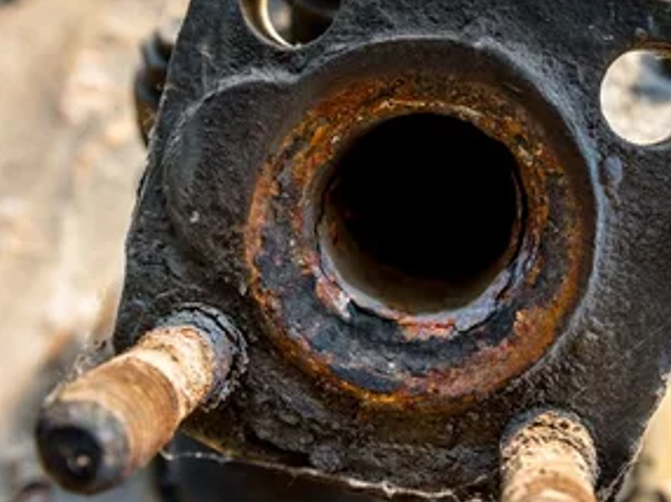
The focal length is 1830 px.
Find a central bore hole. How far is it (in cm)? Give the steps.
Pixel: (421, 214)
Edge pixels: (336, 270), (510, 153)
Size in pixels = √((510 − 336)² + (270 − 153)²) = 210 px
Real size ≈ 3.6 cm
Depth = focal length × real size / size in pixels = 1830 × 3.6 / 210 = 31.4 cm
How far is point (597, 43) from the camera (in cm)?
28.0
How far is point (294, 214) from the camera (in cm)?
29.0
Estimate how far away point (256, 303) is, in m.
0.291
